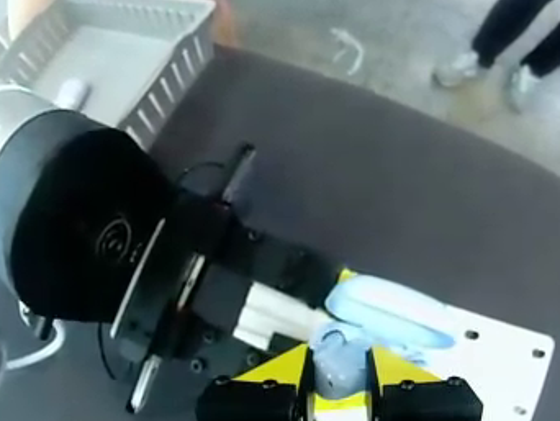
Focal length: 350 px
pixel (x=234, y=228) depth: 0.15 meters
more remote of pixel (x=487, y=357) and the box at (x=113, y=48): the box at (x=113, y=48)
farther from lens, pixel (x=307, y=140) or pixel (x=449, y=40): pixel (x=449, y=40)
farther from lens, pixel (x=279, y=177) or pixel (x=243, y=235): pixel (x=279, y=177)
